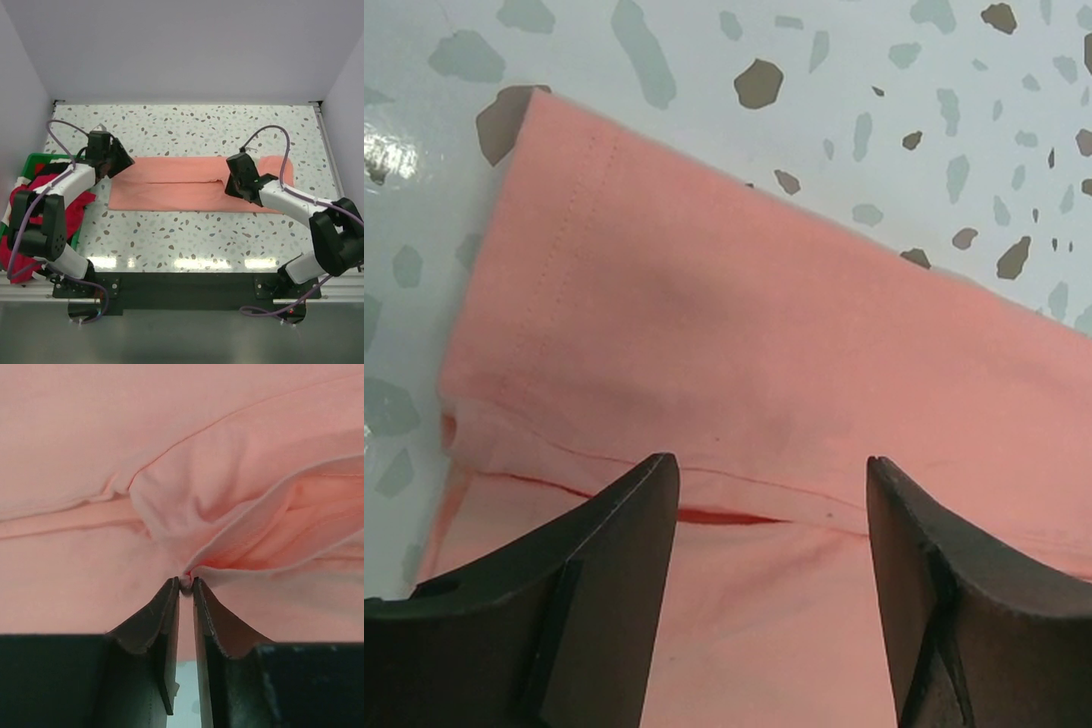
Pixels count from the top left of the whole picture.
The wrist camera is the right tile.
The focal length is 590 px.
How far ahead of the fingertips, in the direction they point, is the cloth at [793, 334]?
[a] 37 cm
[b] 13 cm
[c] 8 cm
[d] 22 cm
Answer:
c
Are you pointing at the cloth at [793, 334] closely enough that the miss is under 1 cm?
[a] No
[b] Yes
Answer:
a
